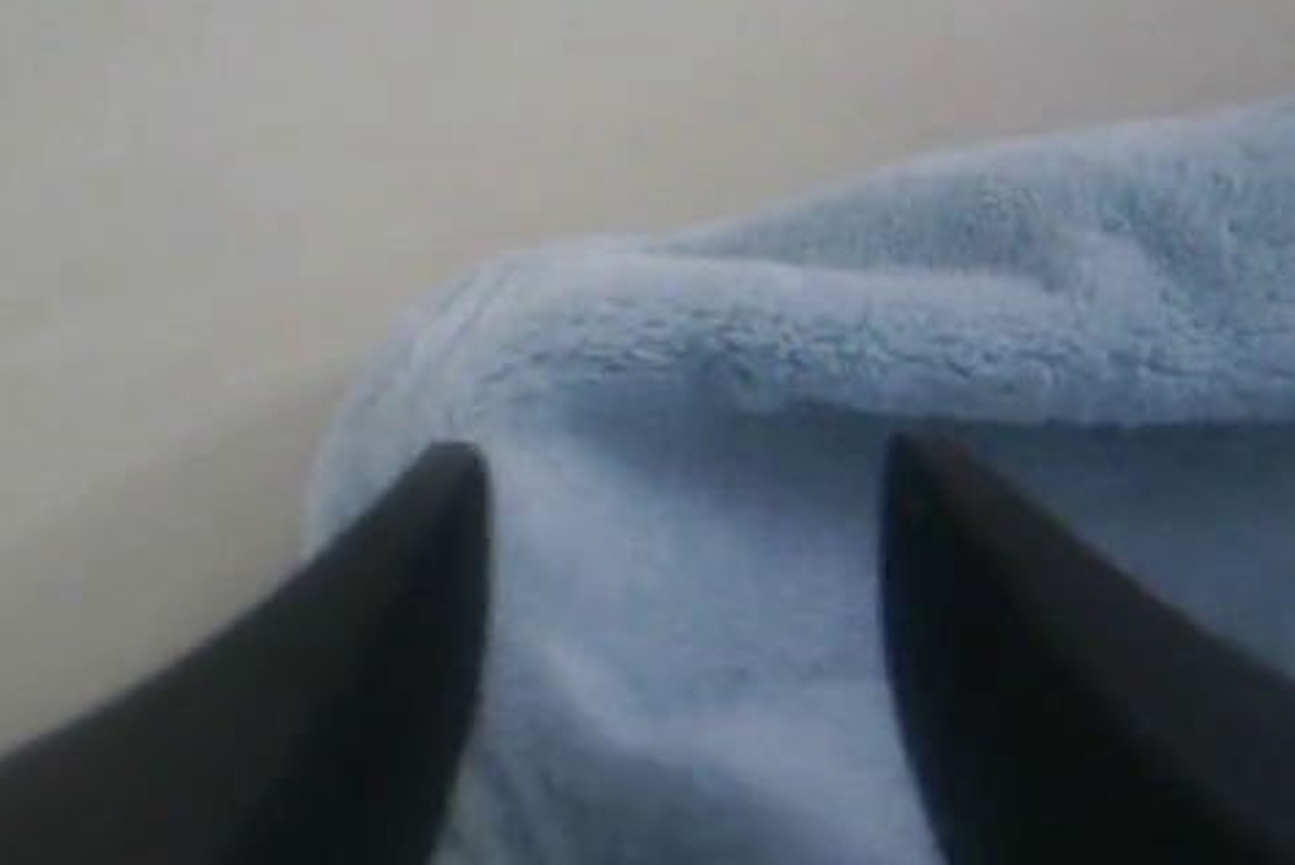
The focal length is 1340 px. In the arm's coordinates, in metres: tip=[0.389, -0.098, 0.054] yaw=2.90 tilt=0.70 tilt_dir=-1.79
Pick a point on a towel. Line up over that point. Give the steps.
Towel: at (1258, 339)
Where the gripper would land: (708, 621)
Error right in the picture ≈ 0.066 m
Error up in the picture ≈ 0.034 m
Picture right, in the arm's axes = (cos(yaw), sin(yaw)) = (cos(2.90), sin(2.90)) = (-0.971, 0.239)
Picture up, in the arm's axes = (-sin(yaw), cos(yaw)) = (-0.239, -0.971)
Move = error right · picture right + error up · picture up = 0.066 · (-0.971, 0.239) + 0.034 · (-0.239, -0.971) = (-0.072, -0.017) m
Target = tip + move = (0.389, -0.098) + (-0.072, -0.017) = (0.317, -0.115) m
Length of the move = √((-0.072)² + (-0.017)²) = 0.074 m
Lined up already (within 0.02 m)? 0.074 ≥ 0.02, so no
